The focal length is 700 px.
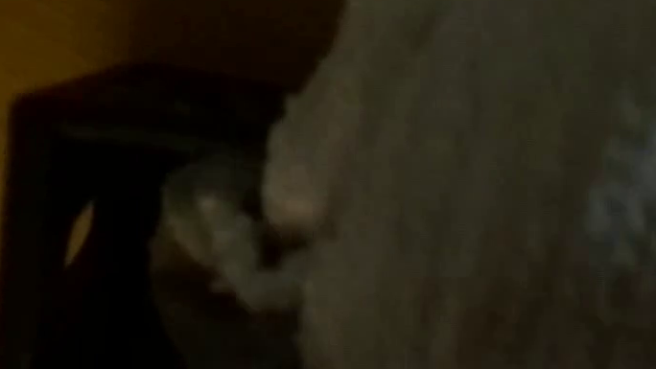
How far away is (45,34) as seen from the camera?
208 mm

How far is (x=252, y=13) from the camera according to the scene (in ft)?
0.706

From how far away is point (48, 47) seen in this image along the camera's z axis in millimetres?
209

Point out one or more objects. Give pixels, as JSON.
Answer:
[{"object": "towel", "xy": [509, 216]}]

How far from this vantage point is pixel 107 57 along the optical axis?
21.2cm
